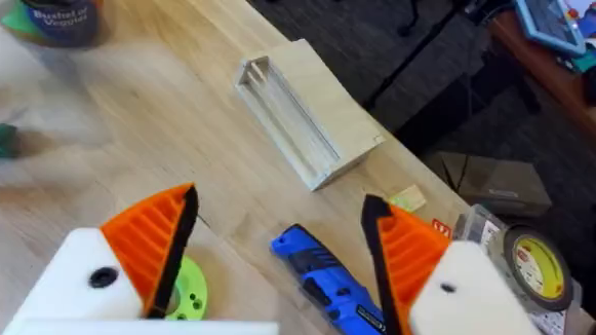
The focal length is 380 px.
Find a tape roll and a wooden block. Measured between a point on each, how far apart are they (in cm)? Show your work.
Tape roll: pixel (528, 260), depth ≈ 51.1 cm
Wooden block: pixel (323, 132), depth ≈ 46.7 cm
Gap in the image plane ≈ 33.2 cm
Depth gap = 51.1 - 46.7 = 4.4 cm
Distance = sqrt(gap in the image plane^2 + depth gap^2) = sqrt(33.2^2 + 4.4^2) = 33.5 cm
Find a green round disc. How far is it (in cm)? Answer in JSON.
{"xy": [191, 282], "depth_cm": 36.2}
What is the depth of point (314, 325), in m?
0.407
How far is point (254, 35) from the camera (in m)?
0.572
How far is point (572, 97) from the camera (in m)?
1.084
